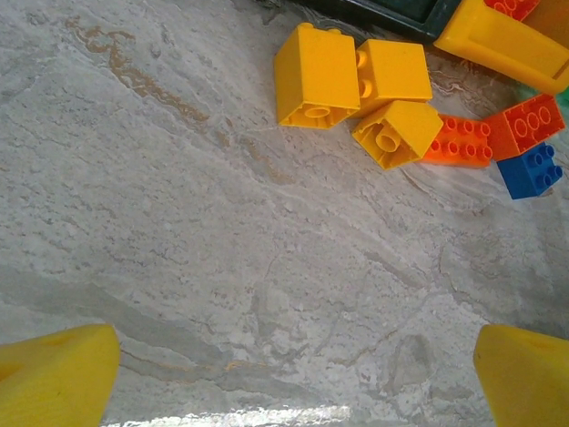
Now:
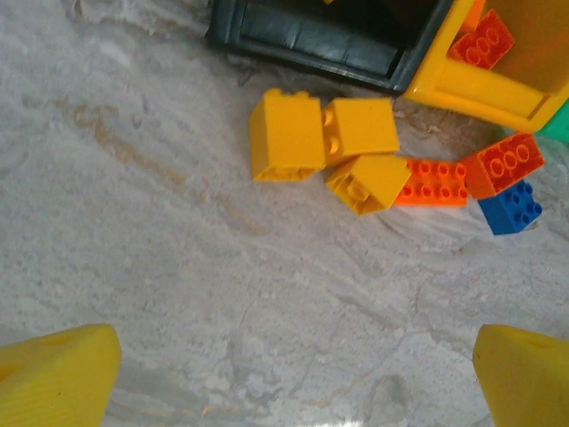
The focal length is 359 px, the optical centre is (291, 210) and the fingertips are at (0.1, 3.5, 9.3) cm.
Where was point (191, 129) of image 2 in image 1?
[214, 65]
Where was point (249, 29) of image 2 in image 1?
out of view
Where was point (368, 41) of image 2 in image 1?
out of view
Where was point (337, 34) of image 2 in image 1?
out of view
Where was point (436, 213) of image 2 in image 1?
[458, 173]
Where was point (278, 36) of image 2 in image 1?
out of view
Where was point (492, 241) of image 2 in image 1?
[511, 205]
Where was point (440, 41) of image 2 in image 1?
out of view
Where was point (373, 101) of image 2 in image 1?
[407, 45]
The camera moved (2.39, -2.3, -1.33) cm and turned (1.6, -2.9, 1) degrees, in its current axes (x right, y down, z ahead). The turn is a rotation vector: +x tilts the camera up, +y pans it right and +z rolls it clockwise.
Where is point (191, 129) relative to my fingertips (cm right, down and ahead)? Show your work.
Match in image 1: (214, 65)
Lens distortion: small
Corrected for the turn = (214, 65) rotated by (-1.6, 2.9, -1) degrees = (231, 79)
Shift in y = 79 − 129 = -50 px
Pixels from centre = 79 − 210 = -131 px
Depth = (focal length × move down − pixels from centre × move ahead) ÷ shift = (359 × (-2.3) − (-131) × (-1.33)) ÷ (-50) = (-825.7 − 174.23) ÷ (-50) = -999.93 ÷ (-50) = 20.0 cm
Right of the camera = (x − centre x) × depth ÷ focal length = (191 − 291) × 20.0 ÷ 359 = -5.6 cm
Down from the camera = (y − centre y) × depth ÷ focal length = (129 − 210) × 20.0 ÷ 359 = -4.5 cm
From the fingertips = (right, down, depth) − fingertips = (-5.6, -4.5, 20.0) − (0.1, 3.5, 9.3) = (-5.7, -8.0, 10.7) cm
Between the fingers? no
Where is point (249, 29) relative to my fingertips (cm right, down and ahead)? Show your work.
Match in image 1: out of view, so can't triangulate
Depth ≈ 18.0 cm
Right of the camera = (x − centre x) × depth ÷ focal length = (249 − 291) × 18.0 ÷ 359 = -2.1 cm
Down from the camera = (y − centre y) × depth ÷ focal length = (29 − 210) × 18.0 ÷ 359 = -9.1 cm
From the fingertips = (right, down, depth) − fingertips = (-2.1, -9.1, 18.0) − (0.1, 3.5, 9.3) = (-2.2, -12.6, 8.7) cm
Between the fingers? no
